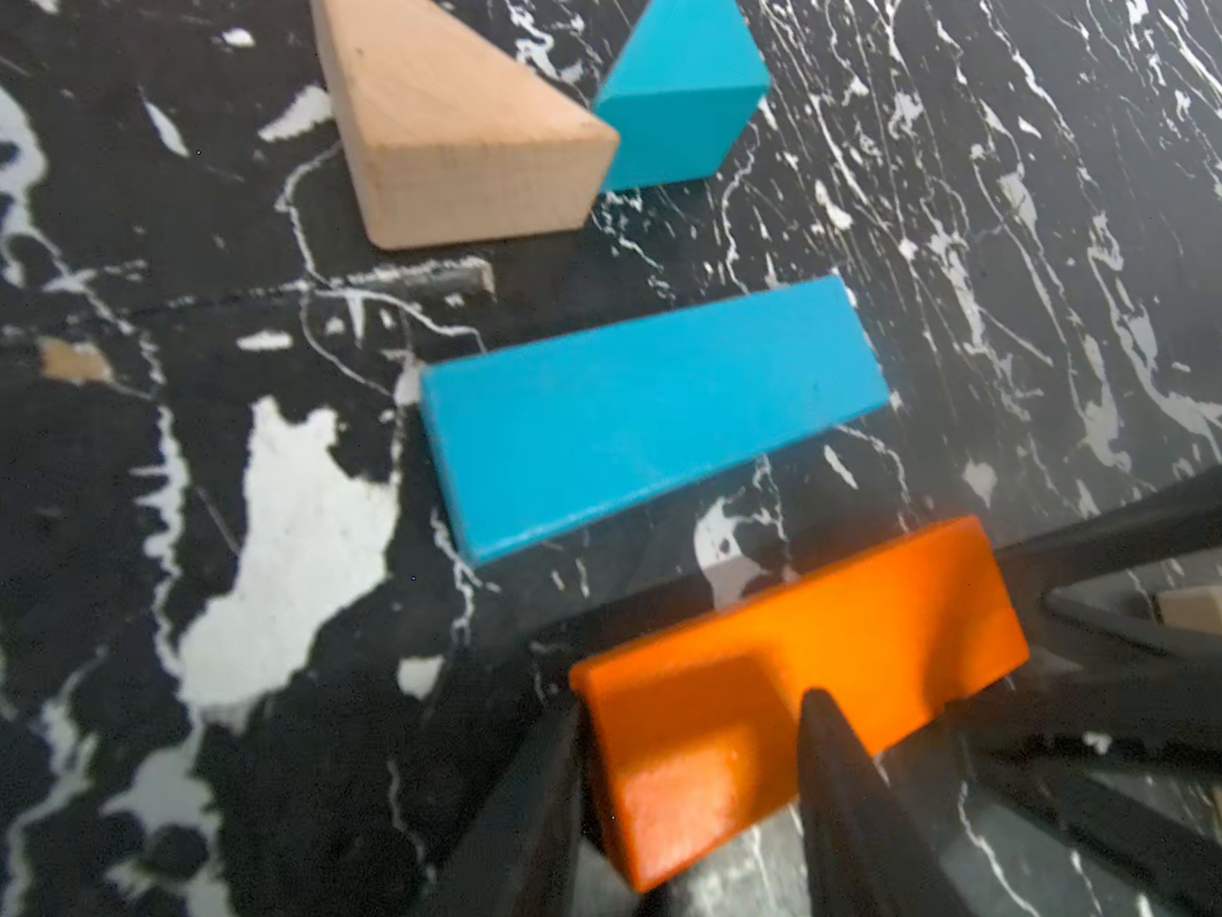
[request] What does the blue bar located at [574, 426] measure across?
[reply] 0.029 meters
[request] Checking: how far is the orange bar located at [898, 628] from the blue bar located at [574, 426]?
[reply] 0.064 meters
